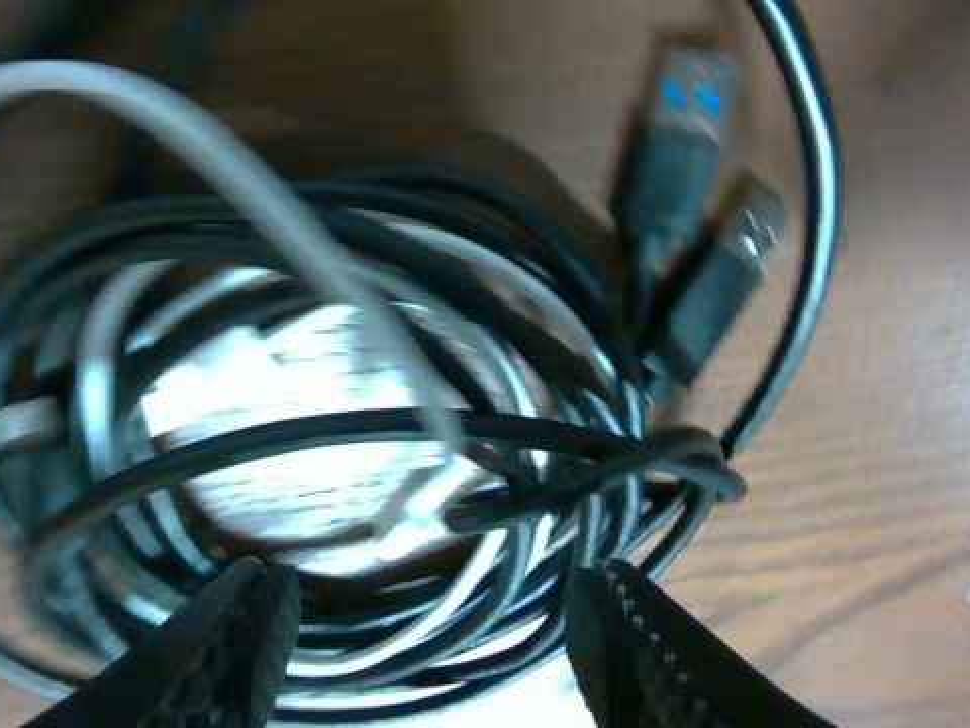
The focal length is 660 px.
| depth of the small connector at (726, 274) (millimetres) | 132 |
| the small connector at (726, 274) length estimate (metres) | 0.041 |
